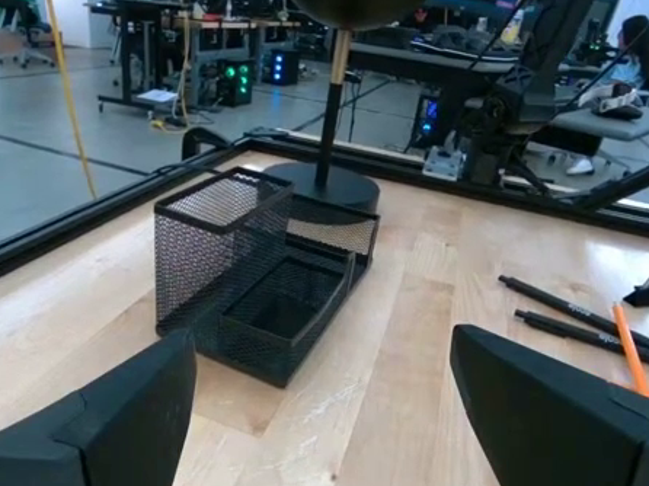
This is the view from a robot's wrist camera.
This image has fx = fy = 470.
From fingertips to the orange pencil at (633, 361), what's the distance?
~36.1 cm
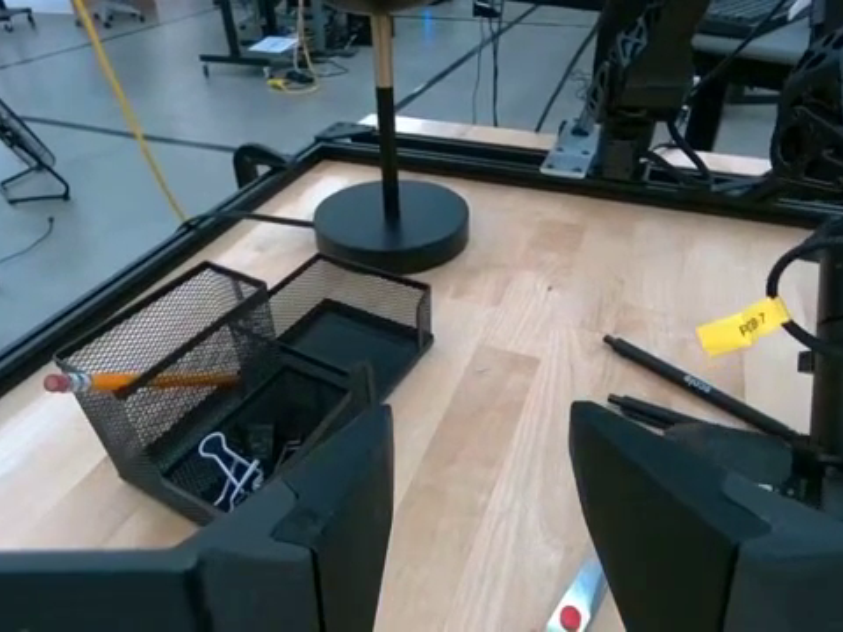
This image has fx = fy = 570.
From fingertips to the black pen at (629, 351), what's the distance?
~33.6 cm
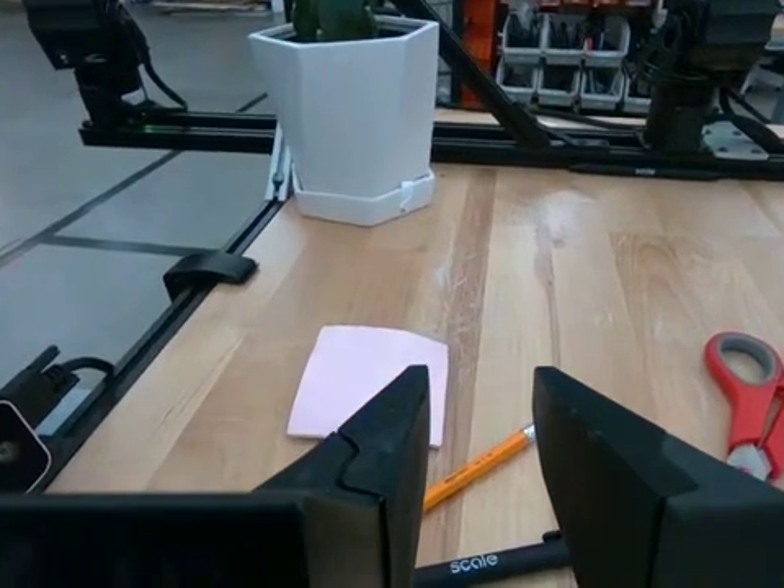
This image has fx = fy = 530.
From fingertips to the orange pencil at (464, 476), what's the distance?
~13.7 cm
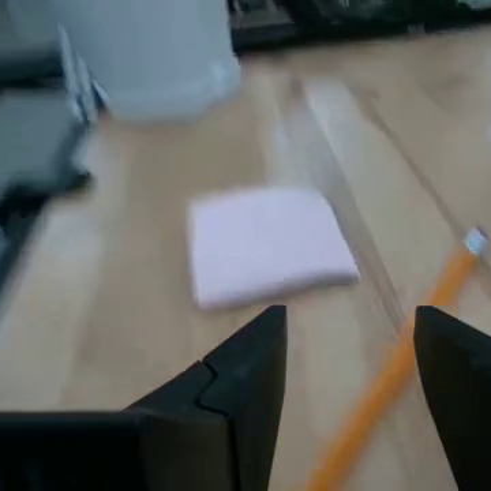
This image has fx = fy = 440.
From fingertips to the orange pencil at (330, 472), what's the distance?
~5.9 cm
